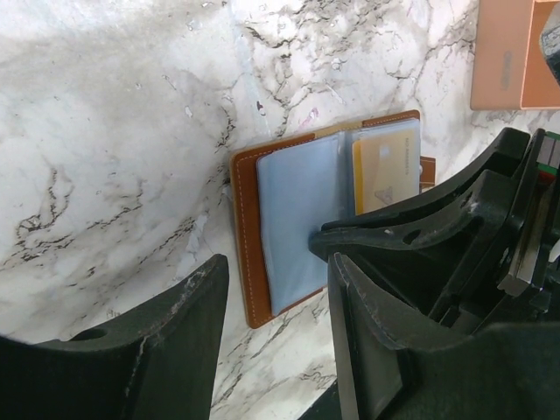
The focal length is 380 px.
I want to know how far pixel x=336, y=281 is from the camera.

13.1 cm

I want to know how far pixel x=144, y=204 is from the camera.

16.9 cm

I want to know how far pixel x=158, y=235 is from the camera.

17.5 cm

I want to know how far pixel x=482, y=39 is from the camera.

31.5 cm

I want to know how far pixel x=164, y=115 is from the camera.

16.7 cm

